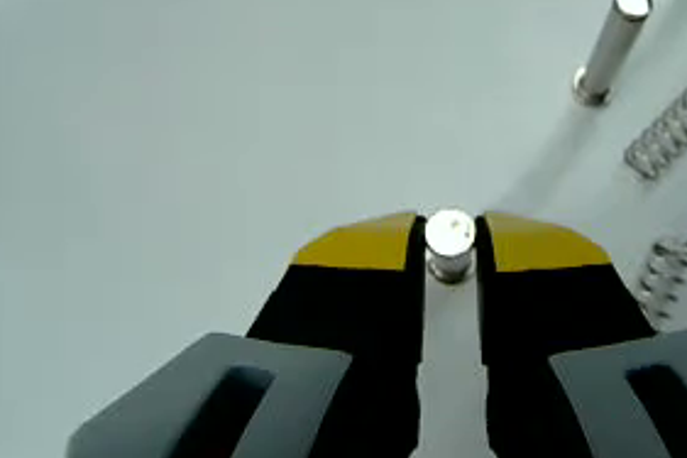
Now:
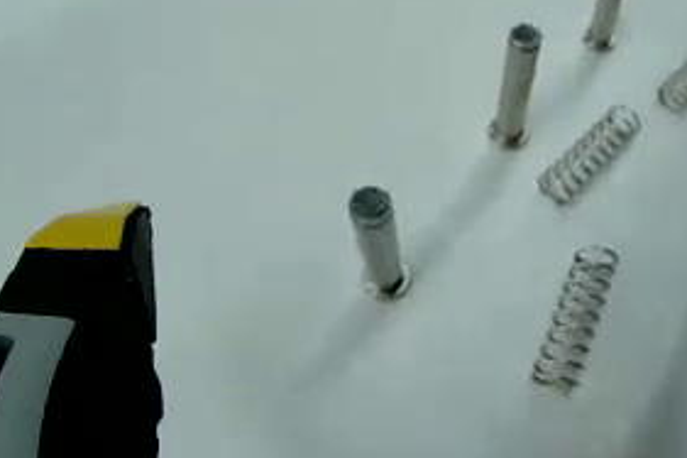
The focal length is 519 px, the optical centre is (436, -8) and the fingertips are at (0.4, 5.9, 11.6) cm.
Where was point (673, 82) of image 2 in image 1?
out of view
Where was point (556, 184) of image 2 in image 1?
[642, 158]
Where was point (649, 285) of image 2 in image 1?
out of view
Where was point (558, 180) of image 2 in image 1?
[645, 153]
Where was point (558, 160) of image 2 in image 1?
[646, 129]
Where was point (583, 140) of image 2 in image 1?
[674, 107]
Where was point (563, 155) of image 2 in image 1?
[652, 123]
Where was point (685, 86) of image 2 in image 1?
out of view
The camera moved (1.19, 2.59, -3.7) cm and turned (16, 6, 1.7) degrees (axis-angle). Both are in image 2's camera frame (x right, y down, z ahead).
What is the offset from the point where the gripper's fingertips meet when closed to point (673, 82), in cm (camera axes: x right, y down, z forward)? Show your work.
Same point in image 1: out of view, so can't triangulate
Depth ≈ 22.3 cm
Right of the camera ≈ 11.1 cm
Down from the camera ≈ 4.2 cm
From the fingertips = (right, down, depth) - fingertips = (11.1, 4.2, 22.3) - (0.4, 5.9, 11.6) = (10.7, -1.7, 10.7) cm
Between the fingers? no
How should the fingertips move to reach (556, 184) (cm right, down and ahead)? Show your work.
Same point in image 1: (642, 158)
Lens distortion: significant, but it mostly cancels in the depth
Corrected for the turn = (642, 158) rotated by (-16, -6, -1.7) degrees = (612, 321)
Disparity in y = 321 - 184 = 137 px
Pixels from centre = 321 - (-8) = 329 px
Depth = (focal length · move down - pixels from centre · move ahead) / disparity = (519 · 2.59 - 329 · (-3.7)) / 137 = (1344.21 - (-1217.3)) / 137 = 2561.51 / 137 = 18.7 cm
Right of the camera ≈ 4.6 cm
Down from the camera ≈ 7.4 cm
From the fingertips = (right, down, depth) - fingertips = (4.6, 7.4, 18.7) - (0.4, 5.9, 11.6) = (4.2, 1.5, 7.1) cm
Between the fingers? no
